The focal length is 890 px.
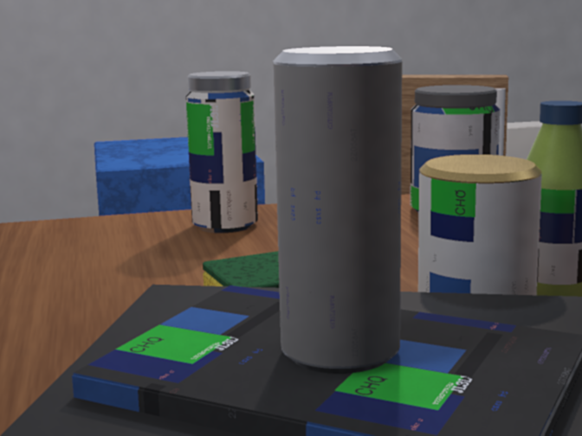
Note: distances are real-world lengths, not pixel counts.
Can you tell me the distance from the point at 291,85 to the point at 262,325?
0.14 meters

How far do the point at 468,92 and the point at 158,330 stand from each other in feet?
1.63

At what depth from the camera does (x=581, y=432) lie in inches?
13.61

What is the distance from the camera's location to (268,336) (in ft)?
1.39

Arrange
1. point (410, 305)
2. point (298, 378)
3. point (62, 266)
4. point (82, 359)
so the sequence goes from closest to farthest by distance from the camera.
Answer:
point (298, 378) < point (82, 359) < point (410, 305) < point (62, 266)

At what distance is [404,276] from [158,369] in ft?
1.11

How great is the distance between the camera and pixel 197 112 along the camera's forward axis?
0.81 m

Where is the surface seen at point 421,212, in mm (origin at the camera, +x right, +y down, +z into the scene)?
(80, -3, 551)

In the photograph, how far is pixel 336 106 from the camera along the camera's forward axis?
34.8cm

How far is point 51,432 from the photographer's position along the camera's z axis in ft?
1.17

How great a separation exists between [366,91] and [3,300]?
0.41 metres

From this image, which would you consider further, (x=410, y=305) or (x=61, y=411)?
(x=410, y=305)

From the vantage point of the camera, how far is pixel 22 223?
889mm

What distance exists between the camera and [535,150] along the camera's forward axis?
612mm

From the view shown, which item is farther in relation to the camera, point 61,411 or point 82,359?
point 82,359

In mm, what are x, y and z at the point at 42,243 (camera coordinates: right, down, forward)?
(-224, 23, 813)

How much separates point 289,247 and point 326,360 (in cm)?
5.0

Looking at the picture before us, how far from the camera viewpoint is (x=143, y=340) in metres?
0.42

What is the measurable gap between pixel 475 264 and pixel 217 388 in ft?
0.71

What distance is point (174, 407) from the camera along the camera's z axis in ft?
1.19

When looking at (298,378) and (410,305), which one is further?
(410,305)

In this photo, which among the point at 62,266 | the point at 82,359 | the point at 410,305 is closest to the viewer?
the point at 82,359

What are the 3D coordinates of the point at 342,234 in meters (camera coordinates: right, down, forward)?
(0.021, 0.007, 0.360)
